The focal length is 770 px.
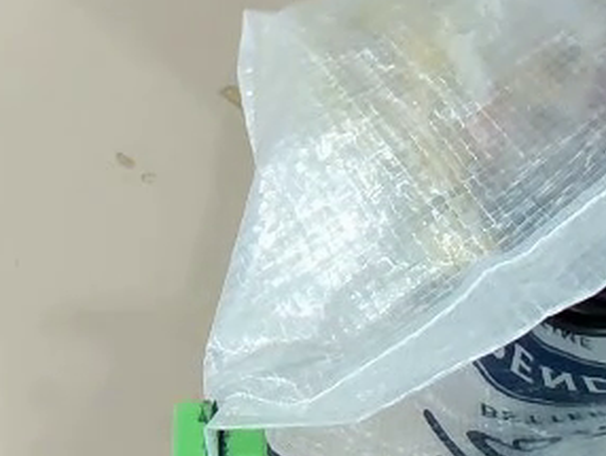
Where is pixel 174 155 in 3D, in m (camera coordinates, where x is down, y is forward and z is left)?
(-0.034, 0.351, 0.059)

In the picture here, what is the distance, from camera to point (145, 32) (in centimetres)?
35.2

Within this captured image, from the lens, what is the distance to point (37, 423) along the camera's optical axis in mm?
351

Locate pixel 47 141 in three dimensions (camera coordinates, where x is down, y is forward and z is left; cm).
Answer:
(-4.2, 35.2, 12.1)

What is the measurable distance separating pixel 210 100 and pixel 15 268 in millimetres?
123

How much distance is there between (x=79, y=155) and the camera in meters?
0.352

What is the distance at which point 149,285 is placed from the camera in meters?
0.351

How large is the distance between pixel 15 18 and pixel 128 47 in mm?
61

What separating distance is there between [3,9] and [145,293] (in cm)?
15.9

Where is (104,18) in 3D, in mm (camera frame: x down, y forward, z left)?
(-101, 352, 94)

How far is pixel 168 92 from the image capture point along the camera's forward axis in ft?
1.153

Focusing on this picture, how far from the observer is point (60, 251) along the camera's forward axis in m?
0.352

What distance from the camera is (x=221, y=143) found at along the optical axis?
35.1cm

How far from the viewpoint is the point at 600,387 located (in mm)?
305

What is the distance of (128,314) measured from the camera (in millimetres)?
351
